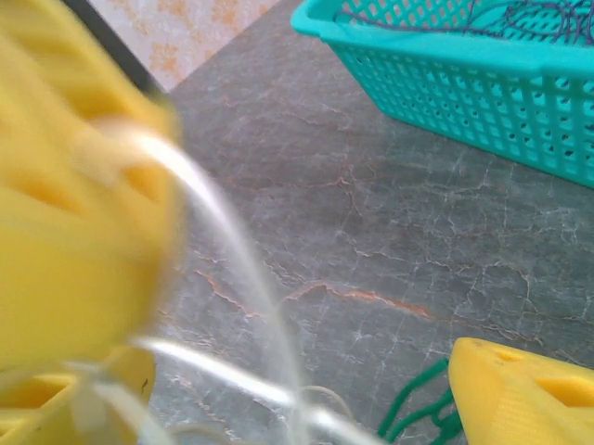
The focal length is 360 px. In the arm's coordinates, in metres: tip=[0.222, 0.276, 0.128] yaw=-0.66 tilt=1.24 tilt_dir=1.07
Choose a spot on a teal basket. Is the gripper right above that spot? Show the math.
Teal basket: at (514, 96)
Where the gripper would land: (302, 355)
Error right in the image ≈ 0.095 m
Error up in the image ≈ 0.122 m
Image right, in the arm's axes = (cos(yaw), sin(yaw)) = (cos(-0.66), sin(-0.66)) = (0.790, -0.613)
Image up, in the arm's axes = (-sin(yaw), cos(yaw)) = (0.613, 0.790)
Move = error right · image right + error up · image up = 0.095 · (0.790, -0.613) + 0.122 · (0.613, 0.790) = (0.150, 0.038) m
Target = tip + move = (0.222, 0.276) + (0.150, 0.038) = (0.372, 0.314) m
Length of the move = √(0.150² + 0.038²) = 0.155 m
Lined up (within 0.02 m)? 0.155 ≥ 0.02, so no
